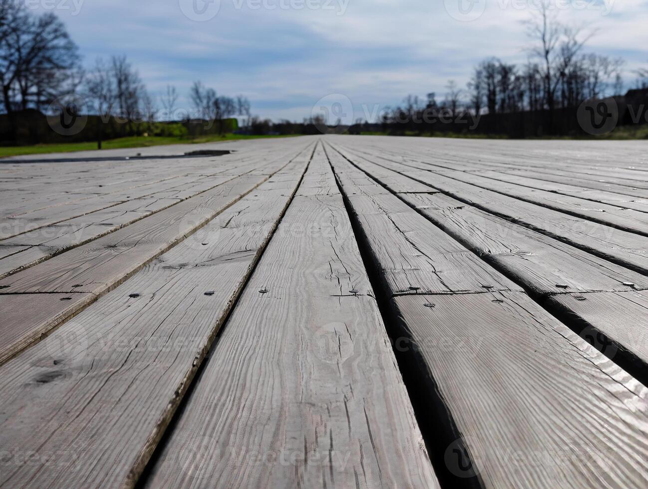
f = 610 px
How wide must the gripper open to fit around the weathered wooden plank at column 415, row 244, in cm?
11.4 cm
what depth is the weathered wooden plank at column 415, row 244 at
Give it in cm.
96.7 cm
